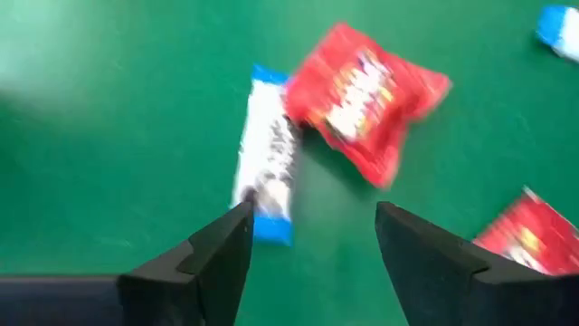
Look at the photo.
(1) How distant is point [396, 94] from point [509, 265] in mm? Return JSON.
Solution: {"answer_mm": 114}
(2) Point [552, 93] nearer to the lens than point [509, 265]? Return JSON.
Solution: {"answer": false}
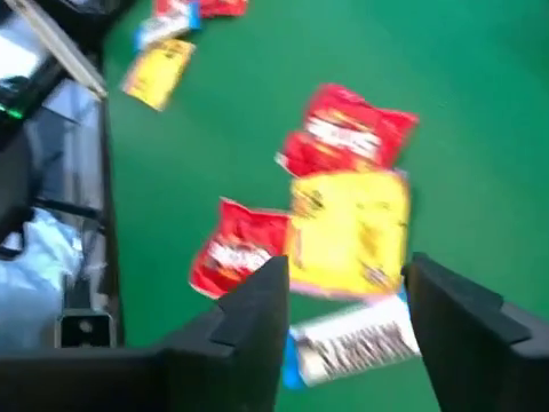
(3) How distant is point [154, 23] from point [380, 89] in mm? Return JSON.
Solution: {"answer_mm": 301}
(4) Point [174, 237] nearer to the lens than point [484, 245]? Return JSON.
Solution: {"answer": false}
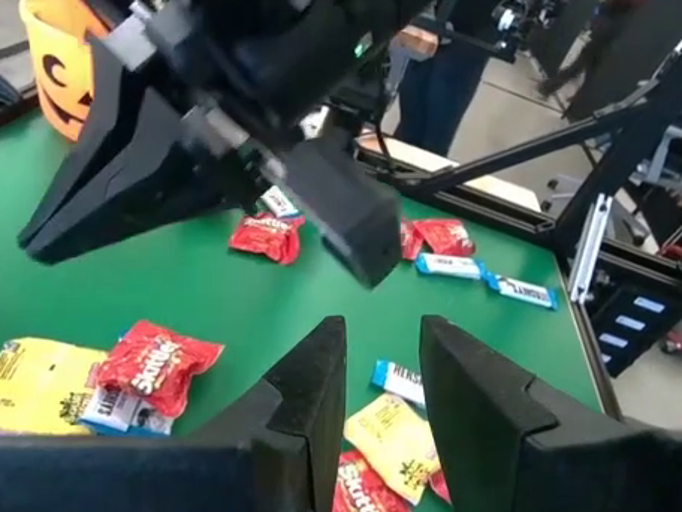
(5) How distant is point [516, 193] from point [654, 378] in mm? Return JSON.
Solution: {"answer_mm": 1733}
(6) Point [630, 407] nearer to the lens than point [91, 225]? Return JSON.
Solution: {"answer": false}
